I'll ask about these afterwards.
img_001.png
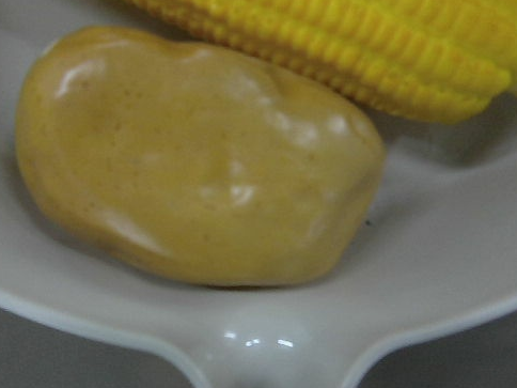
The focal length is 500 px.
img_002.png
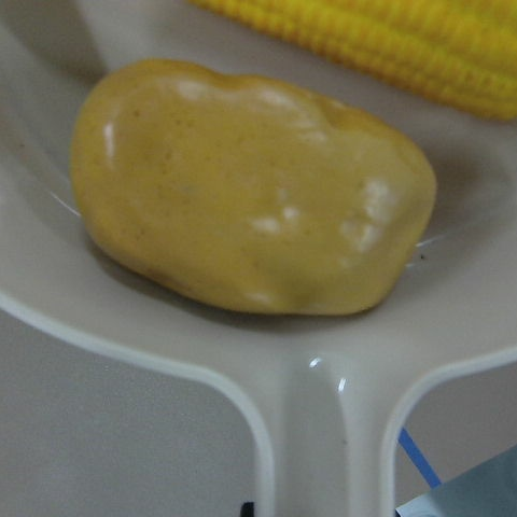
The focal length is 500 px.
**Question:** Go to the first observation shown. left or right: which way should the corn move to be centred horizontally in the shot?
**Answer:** Left.

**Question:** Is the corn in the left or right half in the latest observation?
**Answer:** Right.

